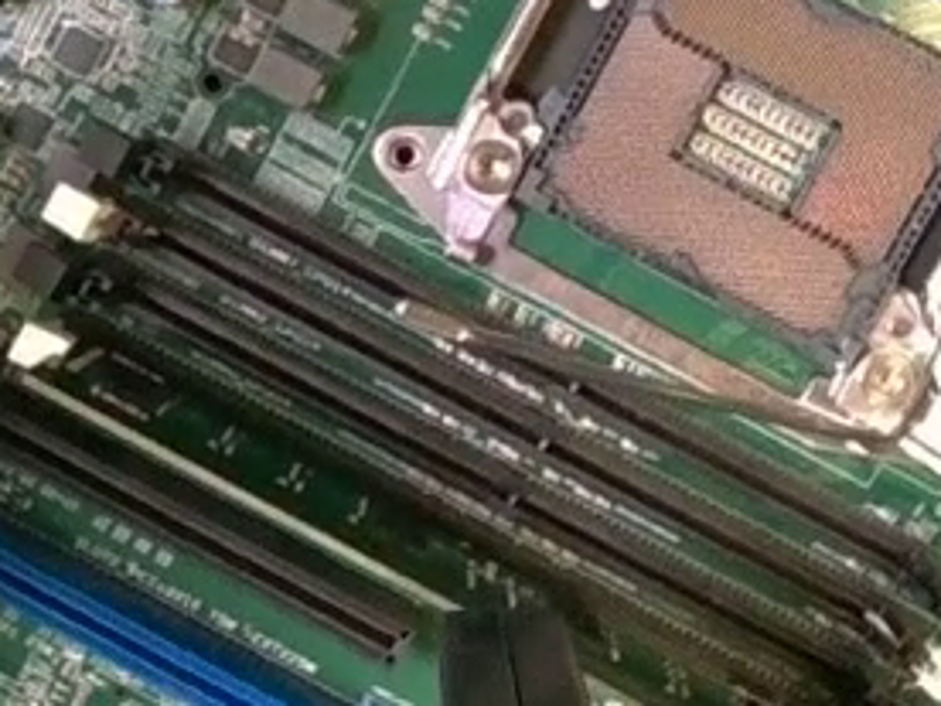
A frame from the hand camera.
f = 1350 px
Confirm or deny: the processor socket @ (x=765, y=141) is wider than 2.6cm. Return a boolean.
true
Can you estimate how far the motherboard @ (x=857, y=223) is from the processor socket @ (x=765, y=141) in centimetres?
1.9cm
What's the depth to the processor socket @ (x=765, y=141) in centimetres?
21.1cm
